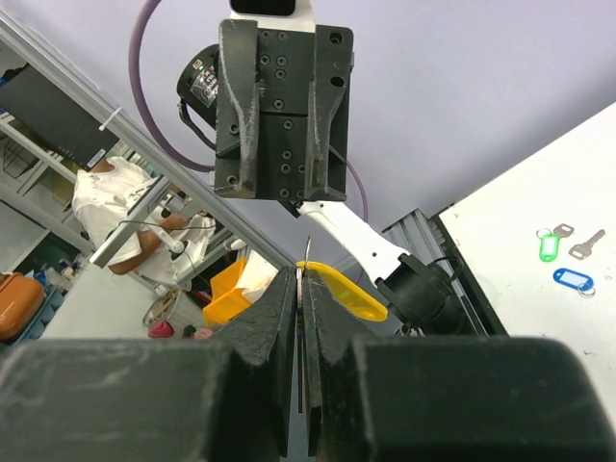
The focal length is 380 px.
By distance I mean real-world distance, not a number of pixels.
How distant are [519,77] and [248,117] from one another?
648 mm

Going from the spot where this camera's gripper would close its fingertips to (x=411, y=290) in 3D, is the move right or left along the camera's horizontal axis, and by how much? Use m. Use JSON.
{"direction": "right", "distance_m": 0.140}

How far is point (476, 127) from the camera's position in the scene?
0.699m

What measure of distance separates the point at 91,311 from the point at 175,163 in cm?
214.7

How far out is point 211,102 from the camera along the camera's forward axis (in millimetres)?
300

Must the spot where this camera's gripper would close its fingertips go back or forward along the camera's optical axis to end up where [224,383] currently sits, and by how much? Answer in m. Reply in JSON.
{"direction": "back", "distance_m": 0.111}

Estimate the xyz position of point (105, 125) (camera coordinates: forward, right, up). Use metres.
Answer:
(0.626, -0.334, 0.173)

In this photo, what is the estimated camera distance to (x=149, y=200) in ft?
2.907

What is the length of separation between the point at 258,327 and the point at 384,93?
64.1 cm

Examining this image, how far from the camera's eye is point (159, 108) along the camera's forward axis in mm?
640

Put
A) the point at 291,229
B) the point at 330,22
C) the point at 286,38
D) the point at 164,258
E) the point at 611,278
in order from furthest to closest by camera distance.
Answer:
the point at 164,258 > the point at 291,229 > the point at 330,22 > the point at 611,278 > the point at 286,38

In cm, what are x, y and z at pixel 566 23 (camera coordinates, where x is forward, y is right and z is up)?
(60.4, 41.9, 33.2)

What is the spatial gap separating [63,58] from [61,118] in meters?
0.211

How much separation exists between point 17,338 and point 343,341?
8.203 feet

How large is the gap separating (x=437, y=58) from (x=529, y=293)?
39.8 cm

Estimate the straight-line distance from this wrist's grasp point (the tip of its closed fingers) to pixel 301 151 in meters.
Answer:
0.101

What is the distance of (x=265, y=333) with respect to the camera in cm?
8.3

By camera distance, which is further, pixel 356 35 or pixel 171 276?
pixel 171 276

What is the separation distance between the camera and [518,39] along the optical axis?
0.614 metres

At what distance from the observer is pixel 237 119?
0.216 metres

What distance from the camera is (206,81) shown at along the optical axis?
0.972 feet

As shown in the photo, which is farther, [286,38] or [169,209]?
[169,209]

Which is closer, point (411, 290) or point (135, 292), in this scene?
point (411, 290)

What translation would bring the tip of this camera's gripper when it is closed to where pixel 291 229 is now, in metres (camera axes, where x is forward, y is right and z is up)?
(0.649, -0.028, 0.019)

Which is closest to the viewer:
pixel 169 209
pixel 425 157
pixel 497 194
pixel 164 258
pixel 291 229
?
pixel 497 194

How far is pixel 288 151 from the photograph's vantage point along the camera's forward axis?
224 mm

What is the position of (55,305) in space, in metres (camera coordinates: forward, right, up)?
(2.288, -1.529, -0.463)
